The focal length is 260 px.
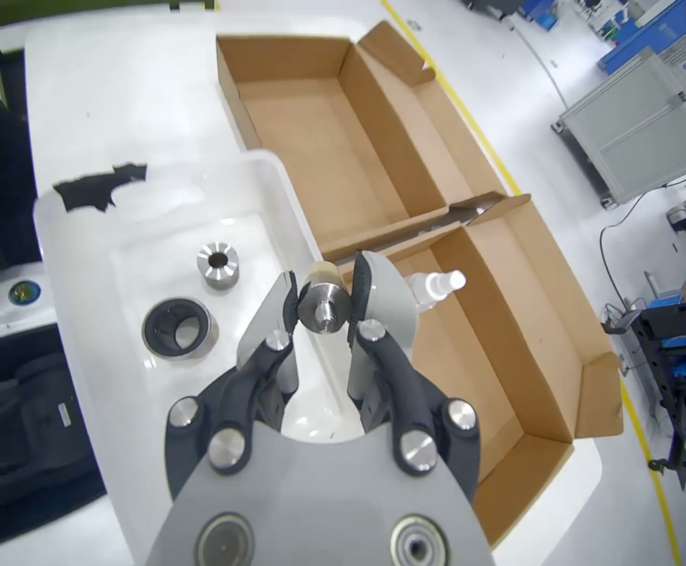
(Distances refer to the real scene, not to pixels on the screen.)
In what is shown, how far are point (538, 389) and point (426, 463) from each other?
380 mm

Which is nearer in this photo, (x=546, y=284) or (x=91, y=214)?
(x=91, y=214)

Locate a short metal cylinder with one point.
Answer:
[319,312]

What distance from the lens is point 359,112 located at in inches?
16.51

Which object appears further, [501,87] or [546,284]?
[501,87]

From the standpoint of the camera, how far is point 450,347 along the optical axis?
1.162 feet

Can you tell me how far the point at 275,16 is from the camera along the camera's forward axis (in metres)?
0.445

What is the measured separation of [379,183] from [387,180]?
0.018 metres

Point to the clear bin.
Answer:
(171, 236)

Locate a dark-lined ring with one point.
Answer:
[179, 329]

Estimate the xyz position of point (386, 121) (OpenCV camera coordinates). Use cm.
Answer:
(7.9, -22.9, 38.1)

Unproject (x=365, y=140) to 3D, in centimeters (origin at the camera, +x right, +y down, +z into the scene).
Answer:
(5.1, -21.9, 41.7)

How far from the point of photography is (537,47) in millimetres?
2570

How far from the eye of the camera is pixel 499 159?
5.110ft

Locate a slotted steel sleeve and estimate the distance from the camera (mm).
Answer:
[216,264], 255 mm

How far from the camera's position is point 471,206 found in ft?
1.119

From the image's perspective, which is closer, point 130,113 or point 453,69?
point 130,113

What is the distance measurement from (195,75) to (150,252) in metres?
0.281

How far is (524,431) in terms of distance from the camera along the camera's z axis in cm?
34.9

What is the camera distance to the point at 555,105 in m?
2.179

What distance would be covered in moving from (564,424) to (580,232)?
6.502ft
